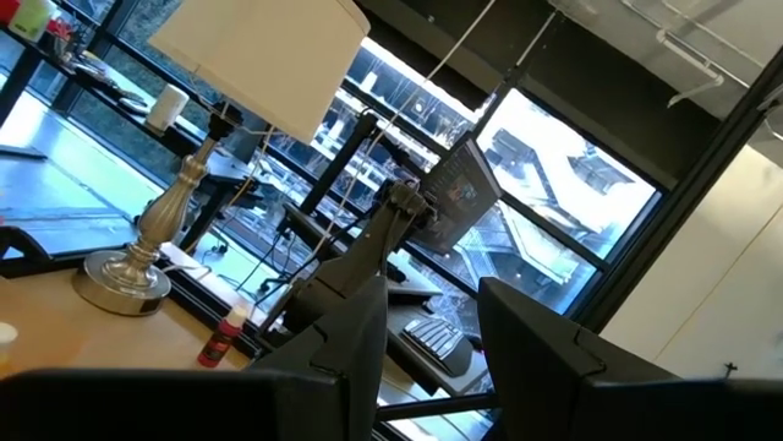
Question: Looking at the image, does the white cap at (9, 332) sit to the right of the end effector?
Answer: no

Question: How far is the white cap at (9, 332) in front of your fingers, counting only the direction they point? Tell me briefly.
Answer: Around 19.0 cm to go.

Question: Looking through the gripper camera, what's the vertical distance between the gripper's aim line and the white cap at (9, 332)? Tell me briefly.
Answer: 14.9 cm down relative to the gripper axis.

